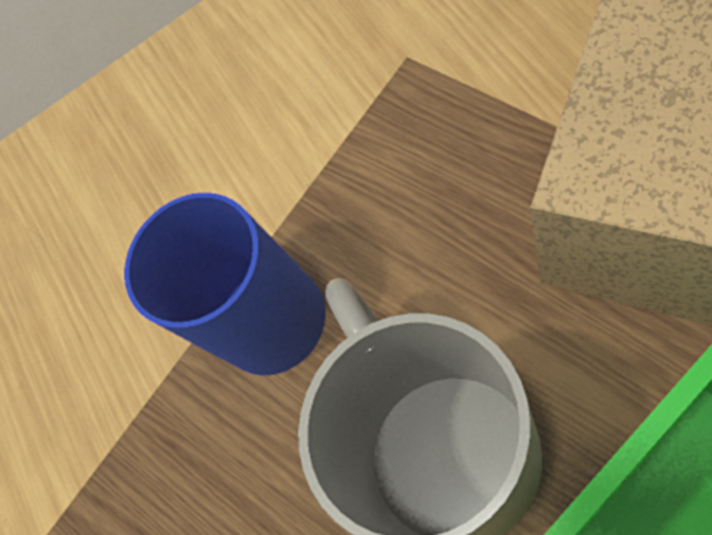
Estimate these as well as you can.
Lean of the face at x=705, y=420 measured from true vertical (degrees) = 90
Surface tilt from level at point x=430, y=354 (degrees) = 90
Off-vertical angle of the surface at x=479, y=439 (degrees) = 90
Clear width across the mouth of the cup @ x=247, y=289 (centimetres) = 5.1
